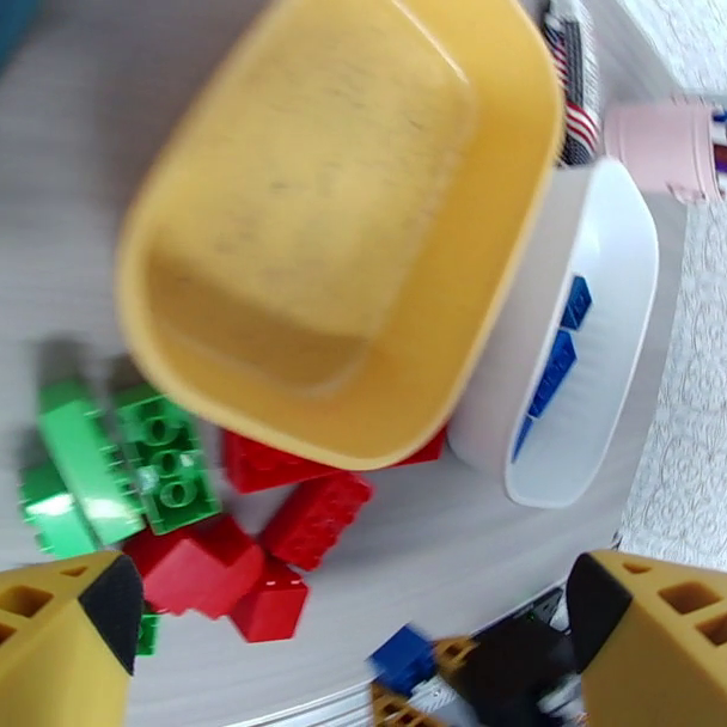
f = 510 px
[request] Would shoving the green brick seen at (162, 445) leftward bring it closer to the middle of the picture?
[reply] no
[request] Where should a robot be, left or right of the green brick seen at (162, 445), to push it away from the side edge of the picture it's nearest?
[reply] left
